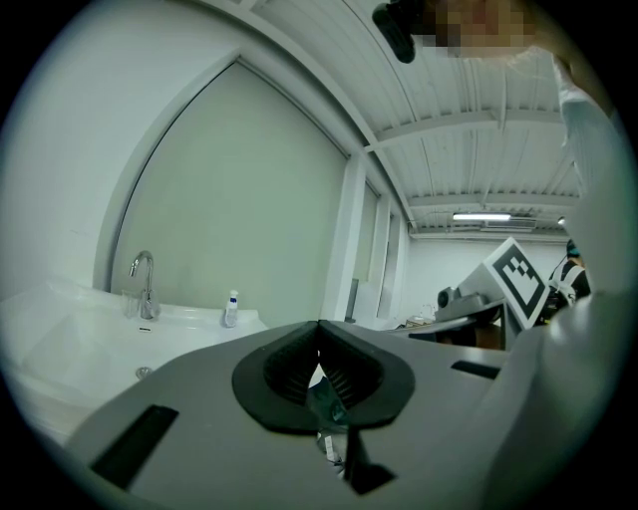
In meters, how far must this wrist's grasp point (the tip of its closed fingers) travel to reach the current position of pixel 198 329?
0.632

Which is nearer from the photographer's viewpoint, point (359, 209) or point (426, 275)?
point (359, 209)

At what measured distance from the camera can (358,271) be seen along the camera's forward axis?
187.7 cm

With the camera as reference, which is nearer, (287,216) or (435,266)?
(287,216)

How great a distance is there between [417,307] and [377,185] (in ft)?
9.343

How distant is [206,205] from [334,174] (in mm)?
1207

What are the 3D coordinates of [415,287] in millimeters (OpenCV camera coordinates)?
(2349, 839, 3144)

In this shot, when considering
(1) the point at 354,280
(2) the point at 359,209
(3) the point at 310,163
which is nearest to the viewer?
(3) the point at 310,163

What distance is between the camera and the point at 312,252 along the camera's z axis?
1.241 meters

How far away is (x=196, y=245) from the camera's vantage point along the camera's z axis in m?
0.638

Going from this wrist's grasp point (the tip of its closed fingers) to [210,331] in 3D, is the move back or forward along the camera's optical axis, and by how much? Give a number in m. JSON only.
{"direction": "forward", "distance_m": 0.375}

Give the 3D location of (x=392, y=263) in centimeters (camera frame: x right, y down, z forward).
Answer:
(140.9, 21.1, 260.4)

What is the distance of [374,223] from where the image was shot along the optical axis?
7.238 feet

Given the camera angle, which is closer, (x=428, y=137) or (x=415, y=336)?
(x=415, y=336)

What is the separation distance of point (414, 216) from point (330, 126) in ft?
9.245

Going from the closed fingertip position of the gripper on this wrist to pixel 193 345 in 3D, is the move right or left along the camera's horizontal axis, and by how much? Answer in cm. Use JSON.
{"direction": "left", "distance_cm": 42.6}

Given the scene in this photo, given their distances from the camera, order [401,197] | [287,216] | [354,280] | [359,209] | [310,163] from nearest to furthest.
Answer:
[287,216]
[310,163]
[359,209]
[354,280]
[401,197]

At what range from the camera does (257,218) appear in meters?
0.882

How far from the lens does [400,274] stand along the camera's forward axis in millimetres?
2805

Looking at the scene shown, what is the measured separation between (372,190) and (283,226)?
1.750m

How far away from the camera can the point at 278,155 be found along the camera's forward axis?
3.134 ft

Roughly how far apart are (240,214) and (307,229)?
1.755ft

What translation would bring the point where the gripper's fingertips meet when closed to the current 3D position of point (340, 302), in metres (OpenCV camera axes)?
(0.212, 0.403, 1.204)

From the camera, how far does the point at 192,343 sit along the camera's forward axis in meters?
0.386

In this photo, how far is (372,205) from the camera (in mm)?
2155

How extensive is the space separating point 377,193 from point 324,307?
6.375 ft

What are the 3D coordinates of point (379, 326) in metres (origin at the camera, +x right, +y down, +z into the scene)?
(1.014, 1.193, 2.167)
